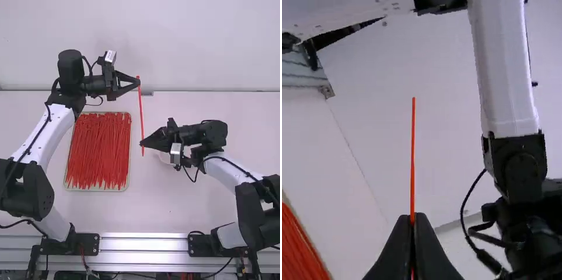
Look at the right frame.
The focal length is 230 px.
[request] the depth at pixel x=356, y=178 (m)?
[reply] Approximately 0.80 m.
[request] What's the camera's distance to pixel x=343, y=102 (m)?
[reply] Approximately 0.80 m.
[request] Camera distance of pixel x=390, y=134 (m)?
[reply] Approximately 0.82 m.
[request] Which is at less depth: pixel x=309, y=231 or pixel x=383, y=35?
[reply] Pixel x=309, y=231.
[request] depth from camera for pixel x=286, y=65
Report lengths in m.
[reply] Approximately 0.58 m.
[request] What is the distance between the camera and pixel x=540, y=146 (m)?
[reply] Approximately 0.25 m.
